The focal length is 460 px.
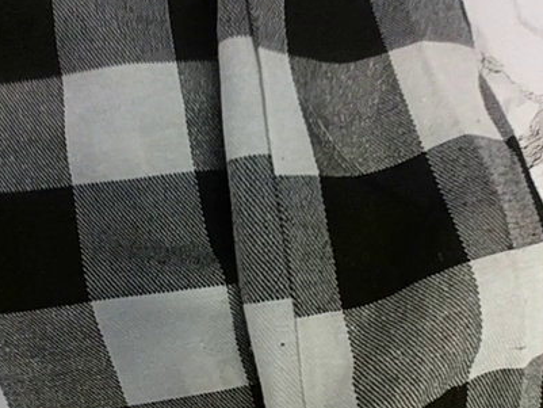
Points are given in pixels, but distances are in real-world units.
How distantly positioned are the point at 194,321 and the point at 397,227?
0.069m

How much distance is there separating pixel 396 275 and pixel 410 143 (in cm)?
4.3

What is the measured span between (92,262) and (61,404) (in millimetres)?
48

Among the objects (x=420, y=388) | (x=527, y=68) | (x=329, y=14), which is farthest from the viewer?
(x=527, y=68)

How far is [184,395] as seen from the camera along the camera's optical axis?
135 millimetres

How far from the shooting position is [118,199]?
138 mm

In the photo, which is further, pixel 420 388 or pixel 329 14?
pixel 329 14

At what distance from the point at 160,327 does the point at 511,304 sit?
0.358 feet

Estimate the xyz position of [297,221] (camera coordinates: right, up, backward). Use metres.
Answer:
(0.007, -0.005, -0.131)

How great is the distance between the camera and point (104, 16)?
0.141 meters

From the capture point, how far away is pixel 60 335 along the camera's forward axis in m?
0.129

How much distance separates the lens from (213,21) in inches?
5.83

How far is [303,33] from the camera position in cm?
14.0

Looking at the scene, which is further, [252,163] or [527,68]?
[527,68]

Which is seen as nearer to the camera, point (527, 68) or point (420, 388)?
point (420, 388)

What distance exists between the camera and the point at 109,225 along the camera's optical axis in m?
0.137

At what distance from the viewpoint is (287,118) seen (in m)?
0.135

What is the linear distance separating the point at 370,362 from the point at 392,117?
0.077 m

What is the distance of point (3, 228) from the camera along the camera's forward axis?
0.419ft

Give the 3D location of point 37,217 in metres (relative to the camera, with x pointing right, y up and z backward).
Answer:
(-0.074, -0.004, -0.131)

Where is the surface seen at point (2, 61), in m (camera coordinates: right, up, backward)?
(-0.093, 0.048, -0.133)

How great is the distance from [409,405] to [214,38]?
0.435ft

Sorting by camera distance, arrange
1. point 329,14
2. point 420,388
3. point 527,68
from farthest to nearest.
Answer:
point 527,68 > point 329,14 > point 420,388
